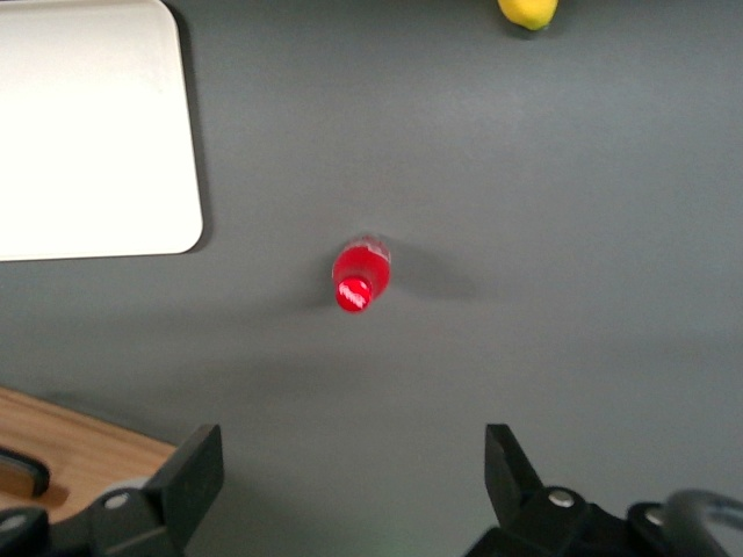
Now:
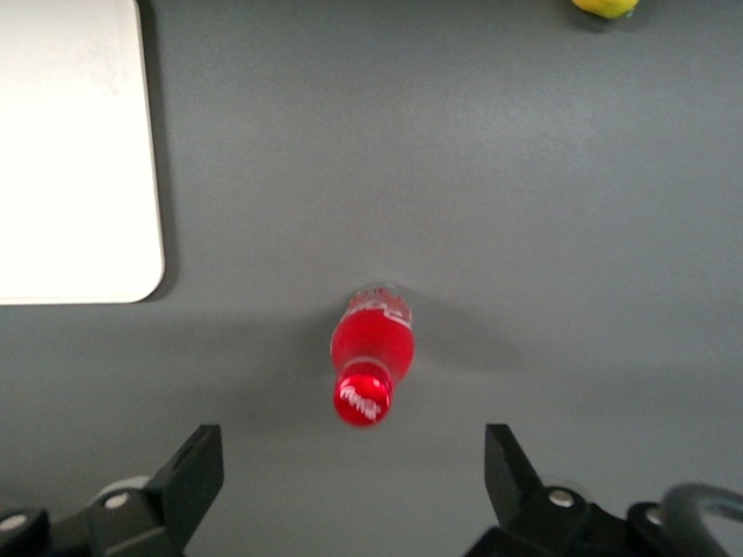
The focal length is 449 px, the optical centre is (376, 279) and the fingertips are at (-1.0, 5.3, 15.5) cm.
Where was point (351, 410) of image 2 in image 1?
[346, 301]
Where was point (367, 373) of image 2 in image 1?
[356, 280]
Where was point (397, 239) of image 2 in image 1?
[379, 200]
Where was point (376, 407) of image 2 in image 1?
[362, 299]
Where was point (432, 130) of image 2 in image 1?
[403, 116]
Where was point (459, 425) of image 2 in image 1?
[430, 340]
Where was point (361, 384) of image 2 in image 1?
[353, 286]
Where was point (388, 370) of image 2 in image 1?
[370, 280]
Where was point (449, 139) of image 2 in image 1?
[416, 123]
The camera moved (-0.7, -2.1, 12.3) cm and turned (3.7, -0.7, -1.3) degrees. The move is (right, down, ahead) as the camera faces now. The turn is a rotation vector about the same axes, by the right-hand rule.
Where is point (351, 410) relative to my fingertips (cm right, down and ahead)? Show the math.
Same point in image 1: (346, 301)
Lens distortion: small
Without the rotation = (346, 301) rotated by (-3.7, 0.7, 1.3) degrees = (351, 330)
Shift in y = 330 - 410 = -80 px
Pixels from centre = 330 - 279 = 51 px
Depth = (focal length * move down - pixels from centre * move ahead) / shift = (449 * (-2.1) - 51 * 12.3) / (-80) = (-942.9 - 627.3) / (-80) = -1570.2 / (-80) = 19.6 cm
Right of the camera = (x - centre x) * depth / focal length = (351 - 376) * 19.6 / 449 = -1.1 cm
Down from the camera = (y - centre y) * depth / focal length = (410 - 279) * 19.6 / 449 = 5.7 cm
Offset = (right, down, depth) - fingertips = (-1.1, 5.7, 19.6) - (-1.0, 5.3, 15.5) = (-0.1, 0.4, 4.1) cm
Between the fingers? no
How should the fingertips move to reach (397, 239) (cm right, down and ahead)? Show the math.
Same point in image 1: (379, 200)
Lens distortion: small, but the parallax is too slight for a reliable depth
Depth ~ 36.3 cm
Right of the camera = (x - centre x) * depth / focal length = (397 - 376) * 36.3 / 449 = 1.7 cm
Down from the camera = (y - centre y) * depth / focal length = (239 - 279) * 36.3 / 449 = -3.2 cm
Offset = (right, down, depth) - fingertips = (1.7, -3.2, 36.3) - (-1.0, 5.3, 15.5) = (2.7, -8.5, 20.8) cm
Between the fingers? no
